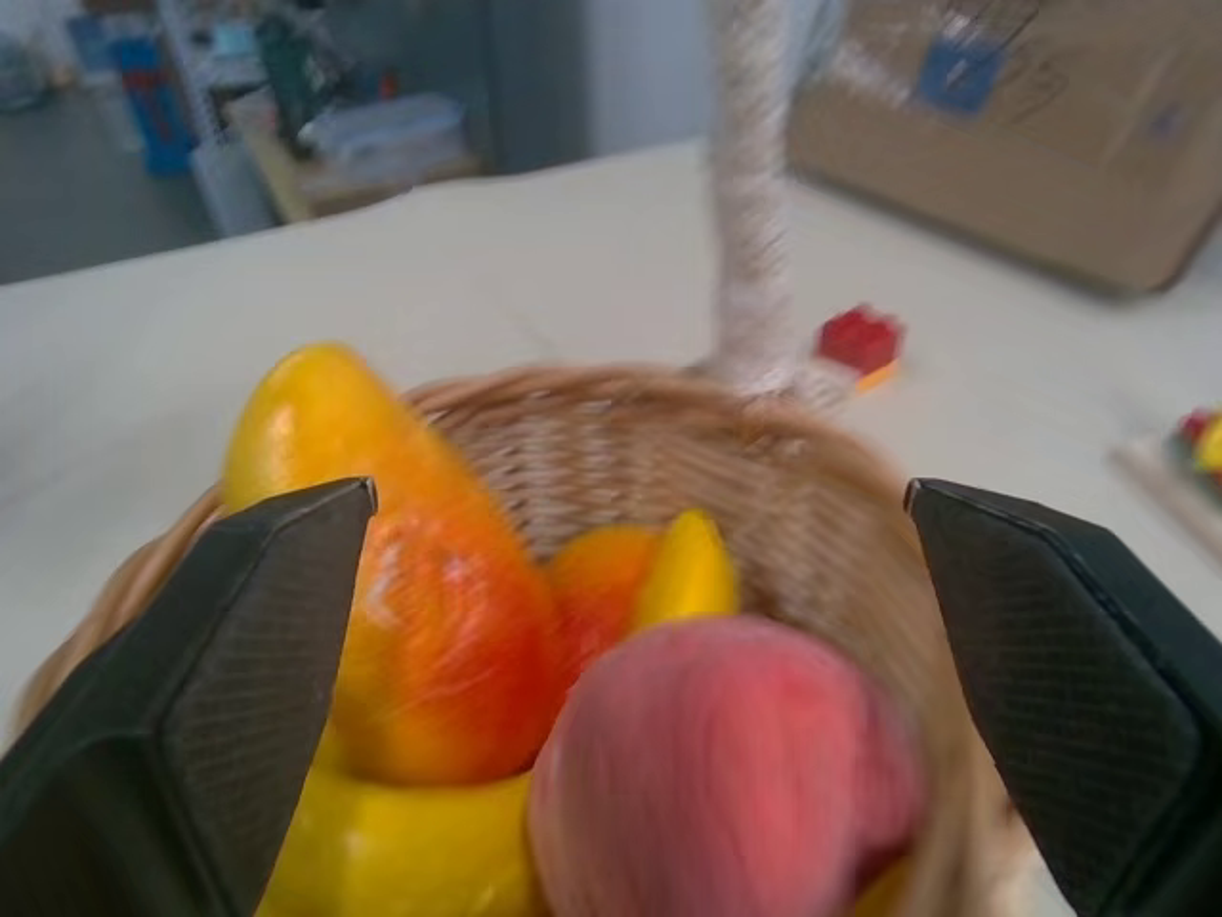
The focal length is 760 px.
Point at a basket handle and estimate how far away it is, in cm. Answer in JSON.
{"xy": [753, 362], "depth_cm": 21.2}
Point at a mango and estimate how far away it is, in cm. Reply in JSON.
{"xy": [447, 686], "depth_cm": 16.1}
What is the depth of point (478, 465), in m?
0.241
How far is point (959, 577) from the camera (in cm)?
9.0
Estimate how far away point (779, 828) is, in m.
0.101
